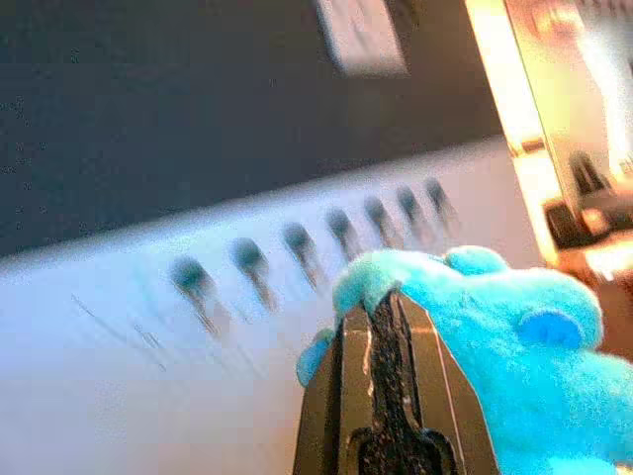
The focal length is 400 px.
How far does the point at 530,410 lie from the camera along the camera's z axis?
10.4 cm

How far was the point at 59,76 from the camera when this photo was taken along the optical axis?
228 millimetres

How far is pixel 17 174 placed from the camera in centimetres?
21.0

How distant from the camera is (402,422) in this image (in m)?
0.071

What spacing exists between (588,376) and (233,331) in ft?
0.647

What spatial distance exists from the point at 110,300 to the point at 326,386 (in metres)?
0.184

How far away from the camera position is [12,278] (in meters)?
0.201

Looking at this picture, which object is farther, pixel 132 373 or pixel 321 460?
pixel 132 373

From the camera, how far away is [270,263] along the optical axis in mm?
277

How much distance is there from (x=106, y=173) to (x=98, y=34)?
89mm

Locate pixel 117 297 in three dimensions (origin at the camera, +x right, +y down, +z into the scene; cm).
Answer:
(-11.3, 3.4, 22.5)

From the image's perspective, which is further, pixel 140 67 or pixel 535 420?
pixel 140 67

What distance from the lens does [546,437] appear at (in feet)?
0.338

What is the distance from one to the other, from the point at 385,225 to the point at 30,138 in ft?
0.817

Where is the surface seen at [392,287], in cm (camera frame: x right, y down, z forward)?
(2.1, 1.5, 11.6)

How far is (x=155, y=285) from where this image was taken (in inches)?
9.30

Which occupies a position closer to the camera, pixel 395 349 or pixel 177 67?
pixel 395 349

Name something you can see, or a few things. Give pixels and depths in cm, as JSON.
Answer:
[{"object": "toy", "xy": [494, 335], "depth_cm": 11.1}, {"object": "white rail", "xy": [119, 346], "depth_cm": 22.1}]
